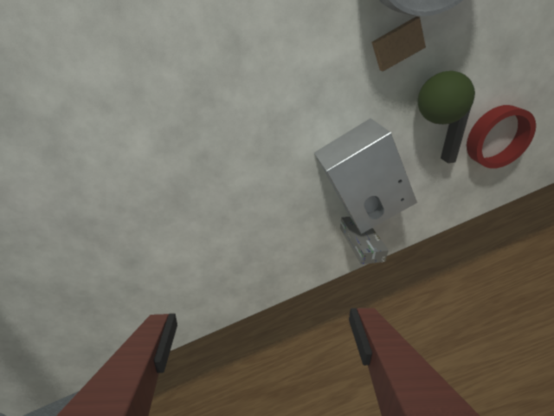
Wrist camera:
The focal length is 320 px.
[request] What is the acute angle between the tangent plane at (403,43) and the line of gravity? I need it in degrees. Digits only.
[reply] 90
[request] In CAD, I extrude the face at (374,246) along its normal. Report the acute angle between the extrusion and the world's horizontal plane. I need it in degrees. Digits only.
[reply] 1
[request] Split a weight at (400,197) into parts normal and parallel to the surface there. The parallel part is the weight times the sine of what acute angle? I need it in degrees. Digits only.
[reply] 2
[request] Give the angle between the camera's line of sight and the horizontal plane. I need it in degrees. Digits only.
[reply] 57
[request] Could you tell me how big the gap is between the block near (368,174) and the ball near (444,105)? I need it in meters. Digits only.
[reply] 0.056
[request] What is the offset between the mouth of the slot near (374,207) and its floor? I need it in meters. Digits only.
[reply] 0.020
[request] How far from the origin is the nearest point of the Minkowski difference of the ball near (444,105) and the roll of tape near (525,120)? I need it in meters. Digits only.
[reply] 0.066
